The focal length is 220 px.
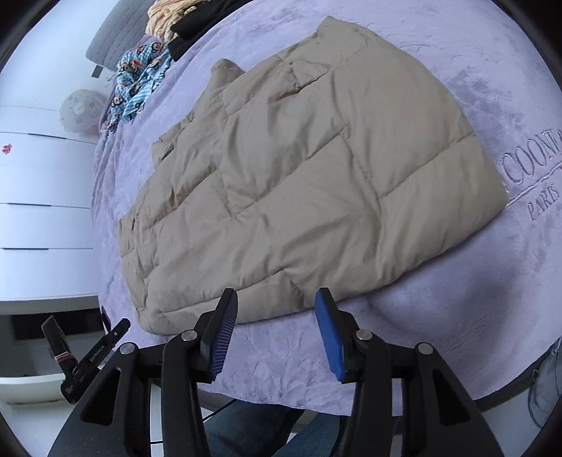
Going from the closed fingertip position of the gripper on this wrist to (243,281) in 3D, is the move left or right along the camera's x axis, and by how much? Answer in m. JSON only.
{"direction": "left", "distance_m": 0.028}

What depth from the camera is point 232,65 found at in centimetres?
23.8

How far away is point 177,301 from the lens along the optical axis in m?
0.239

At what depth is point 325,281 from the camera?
154 mm

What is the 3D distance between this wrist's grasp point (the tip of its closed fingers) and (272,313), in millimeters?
56

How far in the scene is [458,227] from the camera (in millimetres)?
99

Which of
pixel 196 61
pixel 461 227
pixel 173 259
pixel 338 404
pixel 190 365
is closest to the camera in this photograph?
pixel 190 365

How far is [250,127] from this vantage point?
181 millimetres

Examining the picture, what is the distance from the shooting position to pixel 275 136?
0.546 feet

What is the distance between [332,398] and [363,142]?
222 millimetres

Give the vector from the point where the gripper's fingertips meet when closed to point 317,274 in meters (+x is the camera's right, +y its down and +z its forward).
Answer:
(0.031, -0.011, 0.028)

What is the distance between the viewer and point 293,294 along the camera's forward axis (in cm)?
16.7

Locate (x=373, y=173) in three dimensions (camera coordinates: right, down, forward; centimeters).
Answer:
(7.1, -4.8, 13.9)

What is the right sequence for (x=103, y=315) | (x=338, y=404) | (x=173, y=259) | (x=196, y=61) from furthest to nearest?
(x=103, y=315), (x=196, y=61), (x=173, y=259), (x=338, y=404)

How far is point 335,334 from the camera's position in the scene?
0.079m

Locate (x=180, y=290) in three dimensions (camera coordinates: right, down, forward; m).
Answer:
(-0.109, 0.058, 0.231)

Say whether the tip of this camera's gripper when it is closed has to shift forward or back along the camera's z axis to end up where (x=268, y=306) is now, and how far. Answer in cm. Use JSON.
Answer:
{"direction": "forward", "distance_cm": 4.9}

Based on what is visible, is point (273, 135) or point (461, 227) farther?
point (273, 135)

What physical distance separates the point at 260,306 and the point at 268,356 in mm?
67

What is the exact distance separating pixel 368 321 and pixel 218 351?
12.1cm

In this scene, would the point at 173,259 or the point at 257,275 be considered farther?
the point at 173,259

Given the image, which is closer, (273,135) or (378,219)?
(378,219)

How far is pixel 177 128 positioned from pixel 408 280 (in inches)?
15.99

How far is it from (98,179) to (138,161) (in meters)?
0.563

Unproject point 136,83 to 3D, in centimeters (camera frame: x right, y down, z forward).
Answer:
(-55.5, -63.1, 55.9)

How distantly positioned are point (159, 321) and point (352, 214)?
1.007ft

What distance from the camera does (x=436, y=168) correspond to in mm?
112
